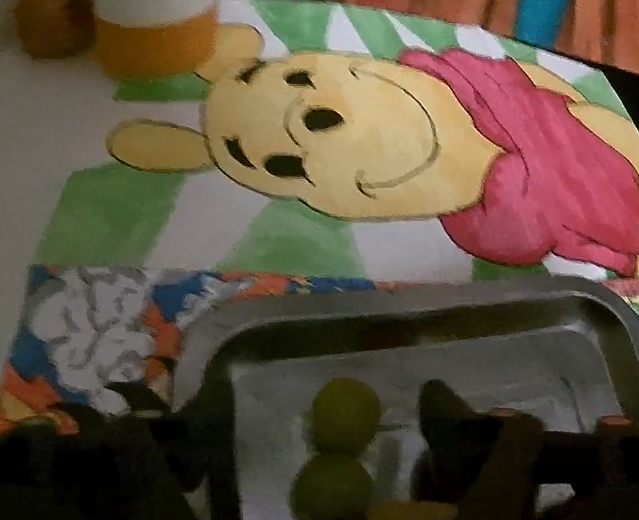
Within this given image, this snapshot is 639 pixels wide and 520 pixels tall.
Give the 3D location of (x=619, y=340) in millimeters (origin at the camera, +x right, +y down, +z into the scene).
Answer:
(139, 37, 208)

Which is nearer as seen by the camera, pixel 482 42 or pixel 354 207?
pixel 354 207

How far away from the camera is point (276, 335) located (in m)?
0.20

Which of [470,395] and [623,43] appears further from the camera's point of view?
[623,43]

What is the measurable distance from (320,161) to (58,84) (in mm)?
187

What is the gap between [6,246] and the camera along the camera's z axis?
22.0 centimetres

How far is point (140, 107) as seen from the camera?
0.29m

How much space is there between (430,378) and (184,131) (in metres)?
0.19

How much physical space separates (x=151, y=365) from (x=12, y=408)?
0.06 metres

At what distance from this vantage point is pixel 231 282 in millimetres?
218

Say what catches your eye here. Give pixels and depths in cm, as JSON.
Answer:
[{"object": "grey metal tray", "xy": [584, 301], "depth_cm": 21.8}]

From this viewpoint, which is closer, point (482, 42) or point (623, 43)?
point (482, 42)

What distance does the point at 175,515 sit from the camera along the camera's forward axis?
6.7cm

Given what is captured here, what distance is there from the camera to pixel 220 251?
0.23 m

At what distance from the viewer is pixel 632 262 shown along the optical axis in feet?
0.82

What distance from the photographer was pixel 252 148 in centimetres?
27.9

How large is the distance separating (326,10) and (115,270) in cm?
26.2

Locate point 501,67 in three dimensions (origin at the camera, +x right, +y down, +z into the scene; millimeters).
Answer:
(139, -147, 357)
